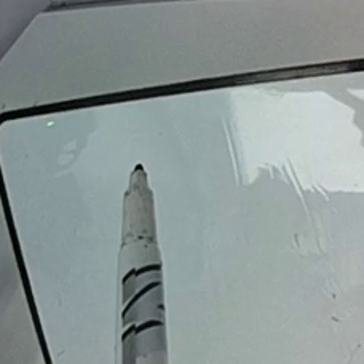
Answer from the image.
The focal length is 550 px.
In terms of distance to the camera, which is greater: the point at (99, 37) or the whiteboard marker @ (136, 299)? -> The farther one is the point at (99, 37).
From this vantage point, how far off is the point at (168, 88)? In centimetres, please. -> 28 centimetres.
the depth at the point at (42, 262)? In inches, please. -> 14 inches from the camera.
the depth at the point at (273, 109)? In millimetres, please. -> 257 millimetres from the camera.
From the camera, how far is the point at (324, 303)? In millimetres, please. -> It's 274 millimetres away.
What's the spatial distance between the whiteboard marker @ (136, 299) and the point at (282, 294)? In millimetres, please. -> Just about 193 millimetres.
